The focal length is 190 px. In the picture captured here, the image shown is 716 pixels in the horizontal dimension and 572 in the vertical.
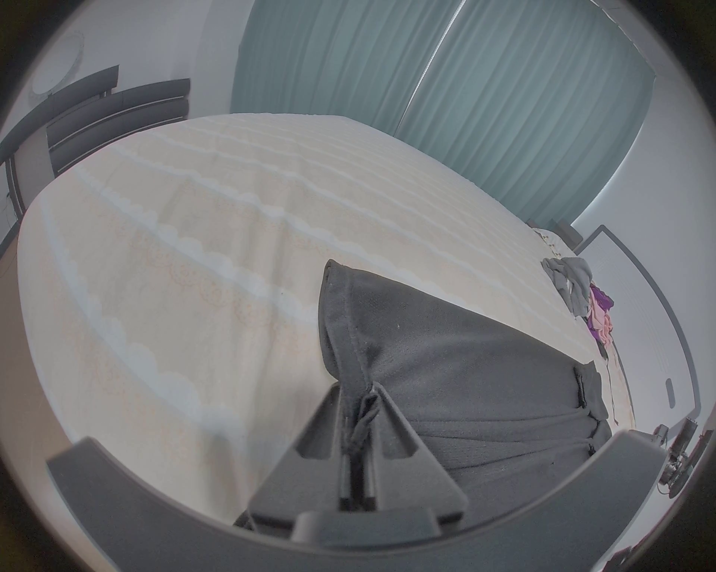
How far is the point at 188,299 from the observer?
9.3cm

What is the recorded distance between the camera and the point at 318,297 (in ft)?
0.424

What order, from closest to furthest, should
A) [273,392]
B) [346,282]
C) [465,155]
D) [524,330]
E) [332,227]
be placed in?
[273,392]
[346,282]
[332,227]
[524,330]
[465,155]

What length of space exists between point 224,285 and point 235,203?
0.095 metres

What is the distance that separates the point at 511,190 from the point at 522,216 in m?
0.266

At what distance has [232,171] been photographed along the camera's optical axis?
18.4 centimetres

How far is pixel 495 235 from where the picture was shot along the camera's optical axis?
0.397 m

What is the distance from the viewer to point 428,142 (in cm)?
115.3

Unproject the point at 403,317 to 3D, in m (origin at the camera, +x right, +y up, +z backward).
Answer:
(0.032, -0.022, -0.132)

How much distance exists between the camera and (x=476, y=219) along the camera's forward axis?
0.407 meters

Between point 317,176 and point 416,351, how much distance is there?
0.242 metres

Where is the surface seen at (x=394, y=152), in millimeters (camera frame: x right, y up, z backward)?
(126, 453, -567)

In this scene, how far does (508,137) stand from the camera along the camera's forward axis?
0.927 meters

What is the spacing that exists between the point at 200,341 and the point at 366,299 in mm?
102

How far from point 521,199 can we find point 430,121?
94.5cm

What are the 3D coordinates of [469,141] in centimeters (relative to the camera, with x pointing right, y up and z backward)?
(79.8, 103.8, -105.5)

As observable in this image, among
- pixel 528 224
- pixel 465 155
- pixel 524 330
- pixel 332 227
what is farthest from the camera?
pixel 528 224

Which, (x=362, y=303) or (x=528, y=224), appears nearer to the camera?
(x=362, y=303)

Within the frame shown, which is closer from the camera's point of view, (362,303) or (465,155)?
(362,303)

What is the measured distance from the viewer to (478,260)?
0.264 metres

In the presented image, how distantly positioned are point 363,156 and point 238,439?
48.2 cm

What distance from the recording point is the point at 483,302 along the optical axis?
0.201 meters
